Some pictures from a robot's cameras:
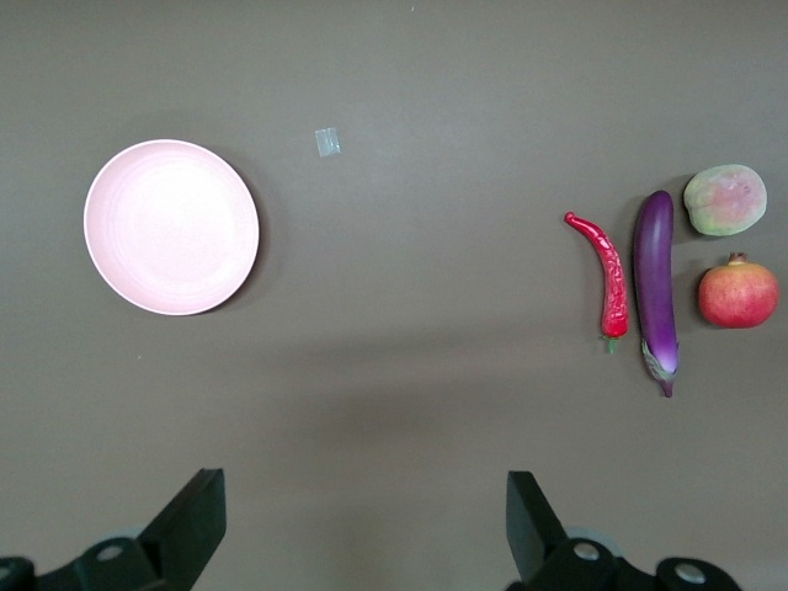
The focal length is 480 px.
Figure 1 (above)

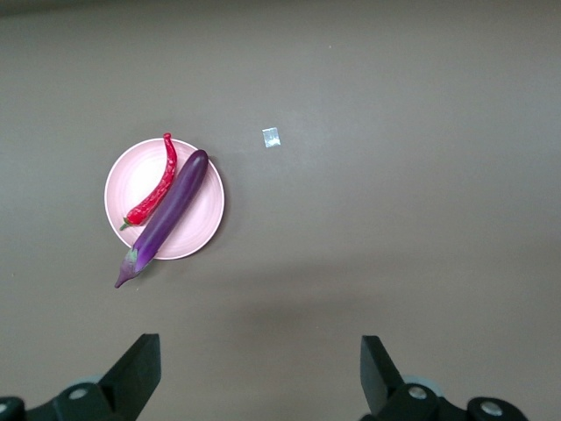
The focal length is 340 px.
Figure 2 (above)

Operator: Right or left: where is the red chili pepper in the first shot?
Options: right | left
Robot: right
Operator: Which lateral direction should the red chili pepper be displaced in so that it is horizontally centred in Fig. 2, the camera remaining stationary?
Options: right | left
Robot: right
